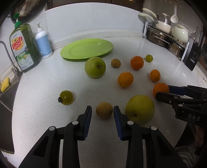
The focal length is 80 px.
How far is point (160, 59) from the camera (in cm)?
29.2
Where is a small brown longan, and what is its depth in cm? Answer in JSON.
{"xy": [104, 110], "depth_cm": 11.7}
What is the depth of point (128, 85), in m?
0.164
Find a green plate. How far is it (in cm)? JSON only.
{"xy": [86, 48], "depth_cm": 30.8}
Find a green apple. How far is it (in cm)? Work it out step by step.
Pixel: (95, 67)
Edge pixels: (84, 67), (106, 67)
Span in the image = 106 - 84 = 22 px
True span ≈ 4.9 cm
Depth = focal length × true span / span in the image = 80 × 4.9 / 22 = 17.8 cm
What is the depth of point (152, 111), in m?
0.098
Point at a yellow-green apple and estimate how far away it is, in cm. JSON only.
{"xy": [140, 109], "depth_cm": 9.8}
